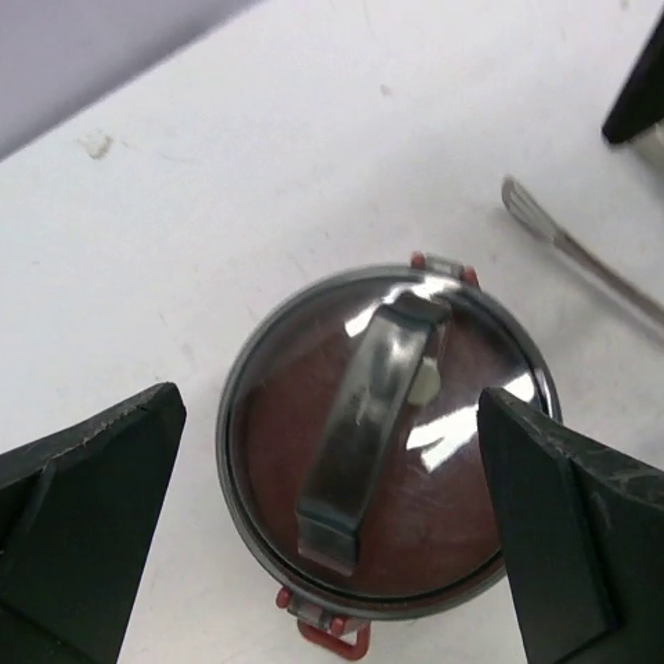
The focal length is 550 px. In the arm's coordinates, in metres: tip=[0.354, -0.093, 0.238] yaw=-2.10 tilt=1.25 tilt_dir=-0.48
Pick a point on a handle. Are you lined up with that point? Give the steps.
Handle: pixel (386, 363)
Where the gripper would land, going straight down: (352, 429)
Gap right in the picture ≈ 0.012 m
Gap up in the picture ≈ 0.022 m
Picture right, in the arm's axes = (cos(yaw), sin(yaw)) = (cos(-2.10), sin(-2.10)) = (-0.505, -0.863)
Picture up, in the arm's axes = (-sin(yaw), cos(yaw)) = (0.863, -0.505)
Move = gap right · picture right + gap up · picture up = 0.012 · (-0.505, -0.863) + 0.022 · (0.863, -0.505) = (0.013, -0.021) m
New position = tip + move = (0.354, -0.093) + (0.013, -0.021) = (0.367, -0.114) m
Distance to move = √(0.013² + (-0.021)²) = 0.025 m
Lined up (within 0.02 m)? 0.025 ≥ 0.02, so no
